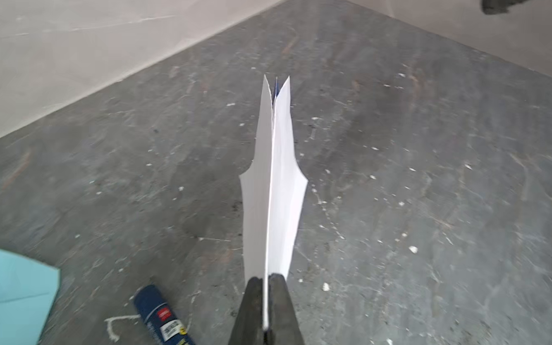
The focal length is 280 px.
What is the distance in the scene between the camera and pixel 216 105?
0.48 m

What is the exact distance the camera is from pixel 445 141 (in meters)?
0.43

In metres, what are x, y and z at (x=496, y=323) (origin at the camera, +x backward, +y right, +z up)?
(-0.301, 0.217, -0.137)

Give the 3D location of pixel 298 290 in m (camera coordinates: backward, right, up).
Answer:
(-0.317, 0.023, -0.116)

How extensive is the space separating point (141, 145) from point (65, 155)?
0.12 meters

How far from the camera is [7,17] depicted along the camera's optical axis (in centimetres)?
38.2

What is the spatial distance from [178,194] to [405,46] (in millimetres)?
535

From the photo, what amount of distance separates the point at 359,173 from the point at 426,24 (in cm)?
50.3

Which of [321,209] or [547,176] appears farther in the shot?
[547,176]

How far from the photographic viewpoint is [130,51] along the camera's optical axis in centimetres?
53.4

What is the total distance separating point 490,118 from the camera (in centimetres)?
45.6

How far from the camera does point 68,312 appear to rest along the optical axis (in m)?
0.31

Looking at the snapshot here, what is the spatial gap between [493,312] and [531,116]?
32.9 cm

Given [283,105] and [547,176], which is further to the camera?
[547,176]

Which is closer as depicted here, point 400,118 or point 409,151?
point 409,151

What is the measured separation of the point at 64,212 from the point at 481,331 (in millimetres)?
496

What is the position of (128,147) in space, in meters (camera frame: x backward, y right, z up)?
(-0.429, -0.234, 0.039)

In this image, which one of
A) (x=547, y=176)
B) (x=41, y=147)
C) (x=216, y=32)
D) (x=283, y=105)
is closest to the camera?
(x=283, y=105)

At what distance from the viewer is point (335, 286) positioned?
0.32m

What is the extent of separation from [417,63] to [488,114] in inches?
6.12

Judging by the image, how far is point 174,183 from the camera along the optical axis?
1.285 ft

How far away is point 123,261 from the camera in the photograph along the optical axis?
33.4 cm

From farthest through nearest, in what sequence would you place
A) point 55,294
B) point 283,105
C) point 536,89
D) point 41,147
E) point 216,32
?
point 216,32
point 536,89
point 41,147
point 55,294
point 283,105
